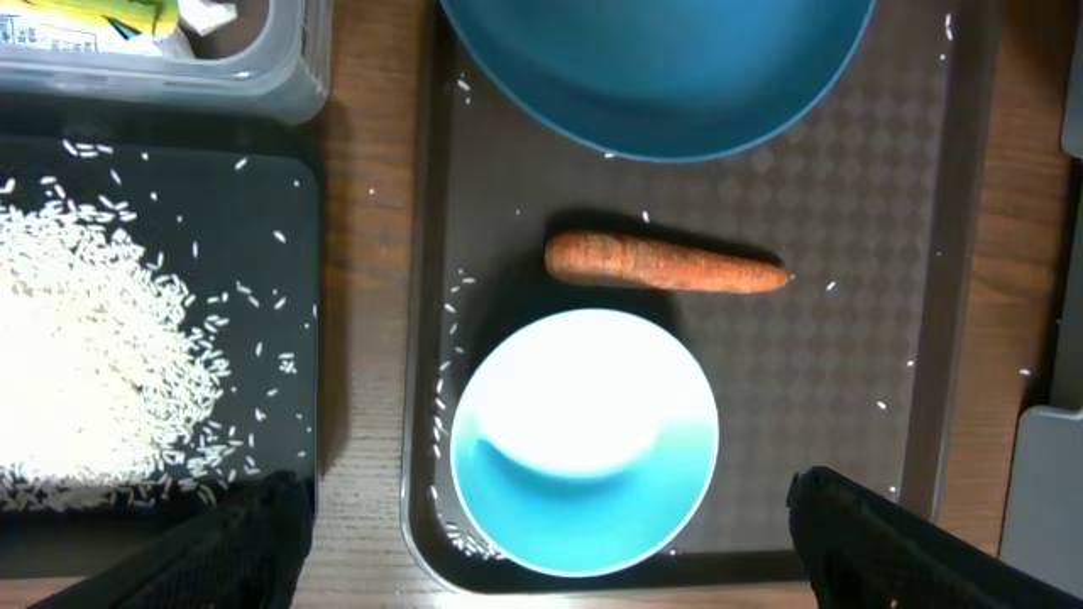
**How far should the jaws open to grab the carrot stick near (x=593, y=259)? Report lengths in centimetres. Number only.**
2.1

